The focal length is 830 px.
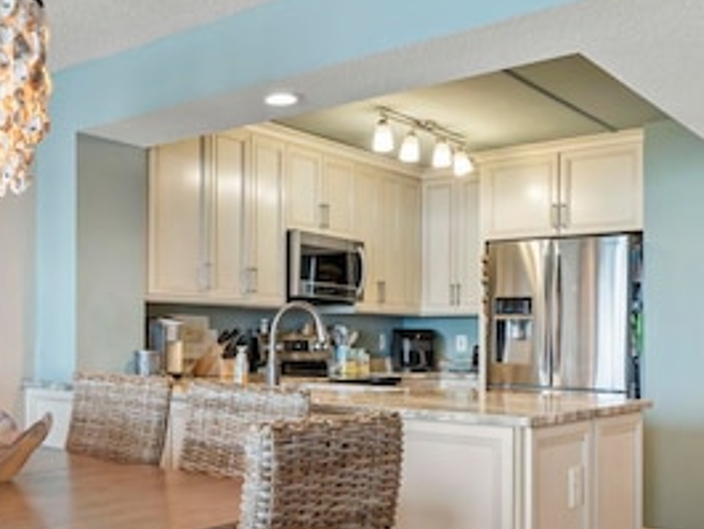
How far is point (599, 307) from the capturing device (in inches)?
206

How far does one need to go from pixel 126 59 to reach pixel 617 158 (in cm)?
303

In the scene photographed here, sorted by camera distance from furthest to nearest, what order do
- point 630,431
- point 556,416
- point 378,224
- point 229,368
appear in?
point 378,224 > point 229,368 > point 630,431 > point 556,416

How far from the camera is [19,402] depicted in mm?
3772

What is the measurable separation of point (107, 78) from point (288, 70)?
101 centimetres

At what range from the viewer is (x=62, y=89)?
3.91 meters

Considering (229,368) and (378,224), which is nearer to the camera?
(229,368)

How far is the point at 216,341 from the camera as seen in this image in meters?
4.91

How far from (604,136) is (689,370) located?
1.46 meters

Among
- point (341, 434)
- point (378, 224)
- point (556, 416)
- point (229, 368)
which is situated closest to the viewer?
point (341, 434)

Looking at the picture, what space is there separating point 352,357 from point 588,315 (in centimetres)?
150

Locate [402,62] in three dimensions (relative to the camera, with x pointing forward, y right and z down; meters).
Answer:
(3.10, 0.15, -0.68)

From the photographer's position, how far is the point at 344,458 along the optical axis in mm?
1233

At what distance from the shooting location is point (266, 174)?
509cm

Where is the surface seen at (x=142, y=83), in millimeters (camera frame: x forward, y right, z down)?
(3582, -906, -770)

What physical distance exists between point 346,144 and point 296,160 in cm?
54

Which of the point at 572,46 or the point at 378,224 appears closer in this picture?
the point at 572,46

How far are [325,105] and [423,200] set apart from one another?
3.13 m

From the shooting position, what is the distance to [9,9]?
1.93m

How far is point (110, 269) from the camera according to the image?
389 centimetres

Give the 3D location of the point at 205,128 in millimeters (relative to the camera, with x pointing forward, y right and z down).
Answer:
(3873, -682, -616)

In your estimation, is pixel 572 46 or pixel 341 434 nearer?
pixel 341 434

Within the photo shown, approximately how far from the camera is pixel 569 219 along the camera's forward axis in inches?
216
